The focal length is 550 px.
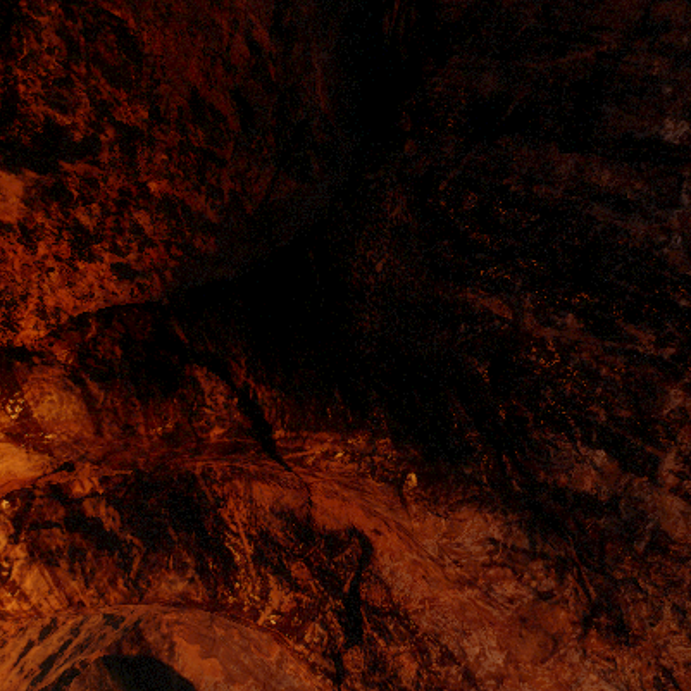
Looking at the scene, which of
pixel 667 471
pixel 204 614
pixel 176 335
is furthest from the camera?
pixel 204 614

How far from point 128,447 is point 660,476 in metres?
2.08

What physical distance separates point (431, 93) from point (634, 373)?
4.60 feet

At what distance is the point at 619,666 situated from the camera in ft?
7.35

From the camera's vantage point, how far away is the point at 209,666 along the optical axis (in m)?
3.72

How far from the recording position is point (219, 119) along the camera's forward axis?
168 centimetres

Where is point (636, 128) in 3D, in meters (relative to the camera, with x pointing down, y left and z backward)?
(-0.83, -1.09, -2.11)

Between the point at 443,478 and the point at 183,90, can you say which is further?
the point at 443,478

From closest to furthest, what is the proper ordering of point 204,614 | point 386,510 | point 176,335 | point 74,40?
point 74,40, point 176,335, point 386,510, point 204,614

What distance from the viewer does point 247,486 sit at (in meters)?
2.80

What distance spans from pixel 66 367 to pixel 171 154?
76 cm

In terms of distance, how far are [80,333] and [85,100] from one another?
2.36 feet

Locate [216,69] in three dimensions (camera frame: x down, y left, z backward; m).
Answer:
(-0.84, 0.39, -1.59)

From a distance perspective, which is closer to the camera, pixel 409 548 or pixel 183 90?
pixel 183 90

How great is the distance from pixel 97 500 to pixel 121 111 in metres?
1.68

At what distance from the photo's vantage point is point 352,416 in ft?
7.70

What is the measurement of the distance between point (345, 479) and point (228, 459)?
545 millimetres

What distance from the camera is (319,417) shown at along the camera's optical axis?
7.58 feet

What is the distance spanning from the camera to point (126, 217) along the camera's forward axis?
1.62 metres

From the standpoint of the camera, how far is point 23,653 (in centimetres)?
297

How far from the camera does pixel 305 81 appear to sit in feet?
6.02

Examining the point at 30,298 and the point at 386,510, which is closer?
the point at 30,298

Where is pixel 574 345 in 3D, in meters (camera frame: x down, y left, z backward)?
(-0.01, -0.94, -2.37)
